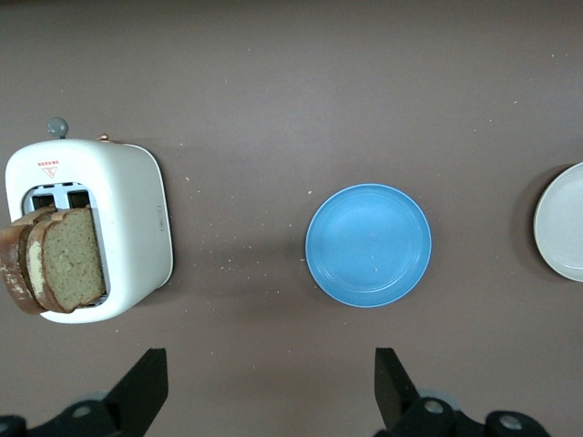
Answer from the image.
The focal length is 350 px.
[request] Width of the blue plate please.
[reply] About 19.9 cm
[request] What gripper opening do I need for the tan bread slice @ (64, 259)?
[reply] About 8.3 cm
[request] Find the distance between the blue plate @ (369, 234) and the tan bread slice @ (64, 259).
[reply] About 41.7 cm
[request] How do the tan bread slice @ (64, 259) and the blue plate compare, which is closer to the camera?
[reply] The tan bread slice
